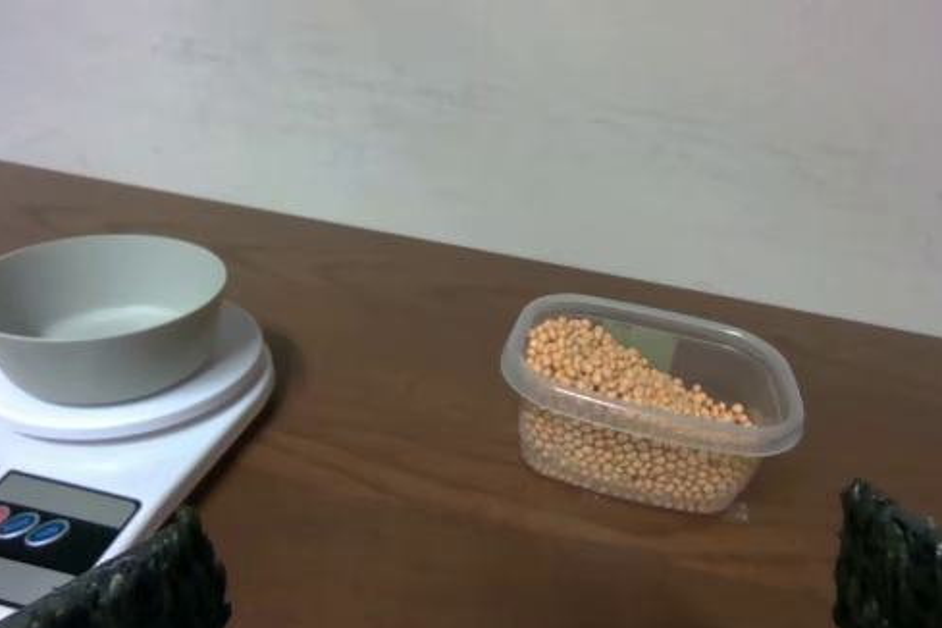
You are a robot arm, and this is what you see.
Suppose a fan blew on the bowl seen at <87, 309> from the side that faces the centre of the picture. Which way would it get pushed, right or left? Answer: Left
Would it be wrong to say the bowl seen at <87, 309> is in the left half of the picture? Answer: No
